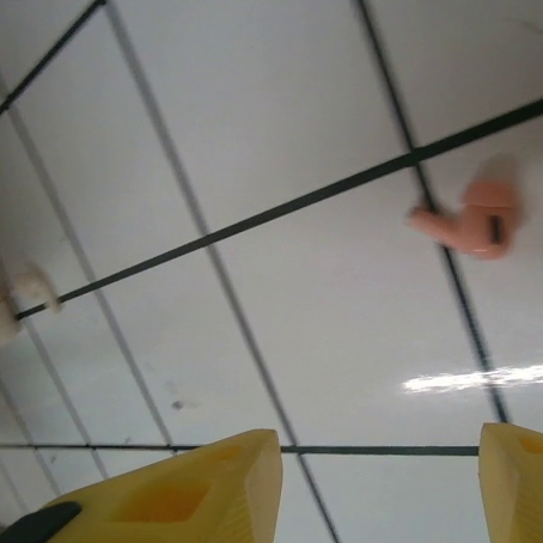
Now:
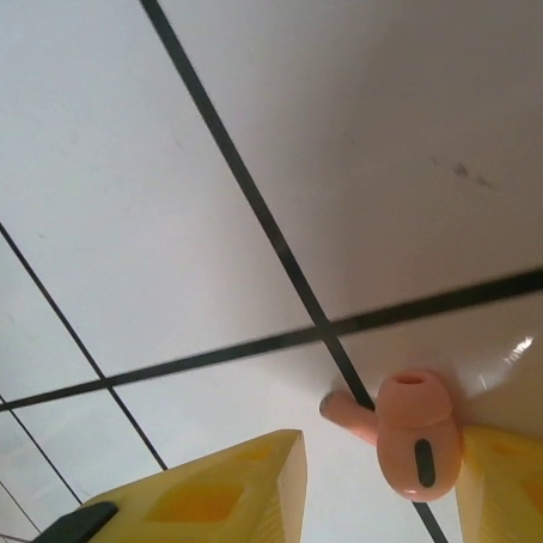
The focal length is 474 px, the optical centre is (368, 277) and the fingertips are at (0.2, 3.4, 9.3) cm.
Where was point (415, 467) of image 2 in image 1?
[488, 231]
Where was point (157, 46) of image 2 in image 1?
out of view
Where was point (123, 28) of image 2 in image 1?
out of view
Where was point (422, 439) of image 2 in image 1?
[495, 215]
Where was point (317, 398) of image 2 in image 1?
[398, 216]
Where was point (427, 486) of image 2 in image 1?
[495, 242]
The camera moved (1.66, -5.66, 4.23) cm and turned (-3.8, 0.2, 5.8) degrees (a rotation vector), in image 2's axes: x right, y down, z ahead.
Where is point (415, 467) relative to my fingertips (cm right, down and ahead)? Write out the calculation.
In image 1: (488, 231)
Lens distortion: small
Without the rotation = (488, 231) rotated by (3.8, -0.2, -5.8) degrees = (480, 187)
Parallax in y = 187 - 467 = -280 px
Pixels from centre = 187 - 277 = -90 px
Depth = (focal length * move down - pixels from centre * move ahead) / parallax = (474 * (-5.66) - (-90) * 4.23) / (-280) = (-2682.84 - (-380.7)) / (-280) = -2302.14 / (-280) = 8.2 cm
Right of the camera = (x - centre x) * depth / focal length = (415 - 368) * 8.2 / 474 = 0.8 cm
Down from the camera = (y - centre y) * depth / focal length = (467 - 277) * 8.2 / 474 = 3.3 cm
From the fingertips = (right, down, depth) - fingertips = (0.8, 3.3, 8.2) - (0.2, 3.4, 9.3) = (0.6, -0.1, -1.1) cm
Between the fingers? yes
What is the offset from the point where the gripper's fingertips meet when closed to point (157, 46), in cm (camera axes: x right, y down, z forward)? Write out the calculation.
In image 1: out of view, so can't triangulate
Depth ~ 8.4 cm
Right of the camera = (x - centre x) * depth / focal length = (157 - 368) * 8.4 / 474 = -3.7 cm
Down from the camera = (y - centre y) * depth / focal length = (46 - 277) * 8.4 / 474 = -4.1 cm
From the fingertips = (right, down, depth) - fingertips = (-3.7, -4.1, 8.4) - (0.2, 3.4, 9.3) = (-3.9, -7.5, -0.9) cm
Between the fingers? no
